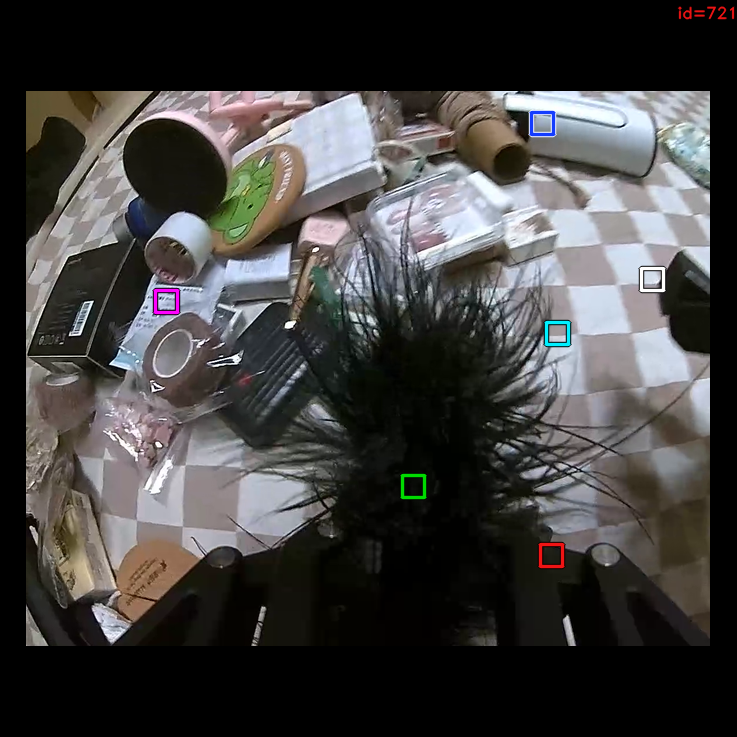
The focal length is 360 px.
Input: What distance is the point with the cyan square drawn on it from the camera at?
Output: 0.192m
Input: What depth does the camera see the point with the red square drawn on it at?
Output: 0.068m
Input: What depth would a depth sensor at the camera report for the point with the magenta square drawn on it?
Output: 0.216m
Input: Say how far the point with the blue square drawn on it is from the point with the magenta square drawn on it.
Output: 0.315m
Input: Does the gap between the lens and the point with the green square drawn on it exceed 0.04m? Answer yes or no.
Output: Yes
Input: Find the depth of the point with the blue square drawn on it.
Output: 0.214m
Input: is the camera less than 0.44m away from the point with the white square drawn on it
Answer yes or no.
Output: Yes
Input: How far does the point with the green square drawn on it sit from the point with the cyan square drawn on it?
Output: 0.159m
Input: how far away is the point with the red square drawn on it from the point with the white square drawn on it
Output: 0.223m
